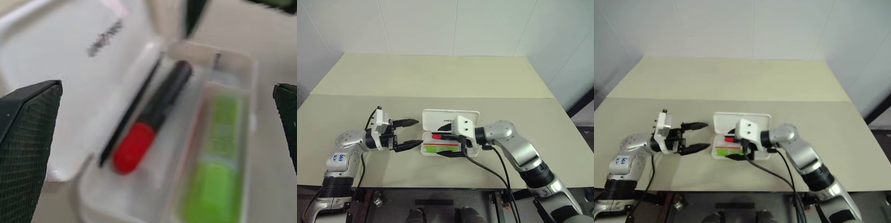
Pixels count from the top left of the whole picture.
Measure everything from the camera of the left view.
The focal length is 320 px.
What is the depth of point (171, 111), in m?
0.246
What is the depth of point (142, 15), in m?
0.294
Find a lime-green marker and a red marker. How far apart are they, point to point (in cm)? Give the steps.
Lime-green marker: at (211, 162), depth ≈ 20.3 cm
Red marker: at (148, 122), depth ≈ 22.3 cm
Difference across the image ≈ 4.6 cm
Depth difference = 22.3 - 20.3 = 2.0 cm
Total distance = √(difference across the image² + depth difference²) = √(4.6² + 2.0²) = 5.0 cm
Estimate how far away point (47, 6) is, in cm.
17.4
